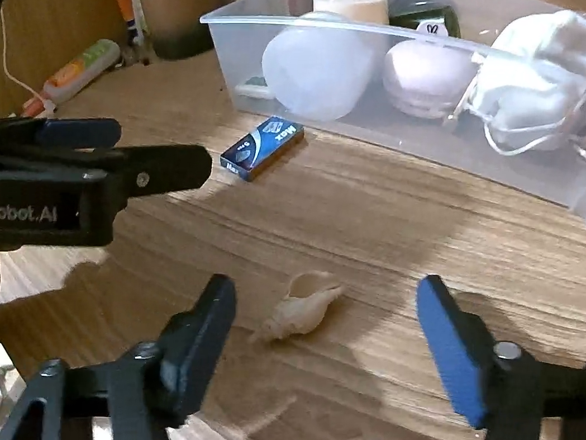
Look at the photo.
If the arm adds an item to the left end of the row formed by the pale seashell and the white cloth pouch, which one does it go next to, the pale seashell or the white cloth pouch?
the pale seashell
Which way would a fan aimed from the pale seashell at the white cloth pouch push the air, left or right as seen by the camera?
right
Should the operator aim the camera further right or left to frame the pink round case at column 427, row 73 in the middle?
right
If objects in the photo were listed from top to bottom, which of the white cloth pouch or the pale seashell would come earlier?
the white cloth pouch
